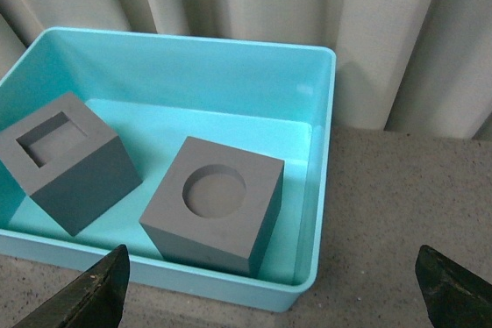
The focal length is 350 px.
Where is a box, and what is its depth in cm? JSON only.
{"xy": [70, 162], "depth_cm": 30.2}
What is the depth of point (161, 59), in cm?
38.9
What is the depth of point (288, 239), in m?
0.336
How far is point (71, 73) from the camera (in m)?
0.428
